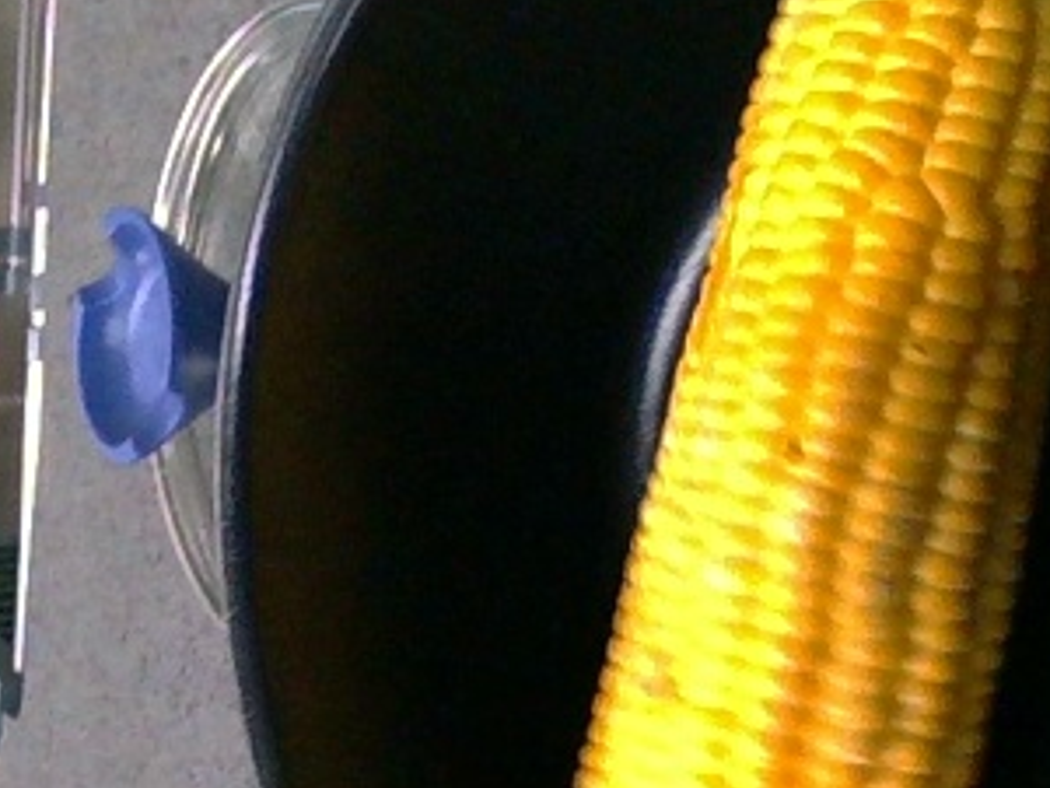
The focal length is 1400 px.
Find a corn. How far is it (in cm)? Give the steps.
Location: (785, 733)
Edge pixels: (659, 447), (1022, 526)
Span in pixels = √((1022 − 659)² + (526 − 447)²) = 371 px
Physical span ≈ 4.6 cm
Distance = focal length × physical span ÷ span in pixels = 1400 × 4.6 ÷ 371 = 17.4 cm
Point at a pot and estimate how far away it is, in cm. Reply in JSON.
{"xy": [516, 103], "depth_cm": 21.8}
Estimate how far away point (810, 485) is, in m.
0.173
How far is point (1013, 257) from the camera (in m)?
0.169
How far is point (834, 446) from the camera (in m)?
0.172
